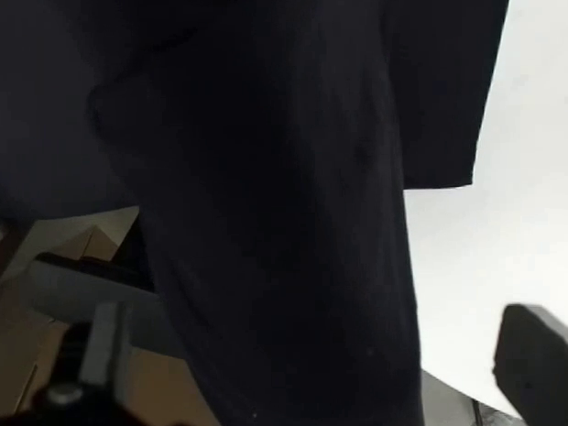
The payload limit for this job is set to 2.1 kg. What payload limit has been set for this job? The payload limit is set to 2.1 kg.
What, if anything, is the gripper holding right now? Nothing that can be clearly seen
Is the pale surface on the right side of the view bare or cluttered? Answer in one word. Bare
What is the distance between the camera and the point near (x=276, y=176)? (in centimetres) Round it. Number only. 17
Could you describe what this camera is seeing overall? Dark, fabric-like material fills much of the view, hanging or lying over a plain white surface with a curved edge. Brown cardboard-like shapes and a grey bar show at the lower left, and blurry dark gripper parts poke in at the lower corners.
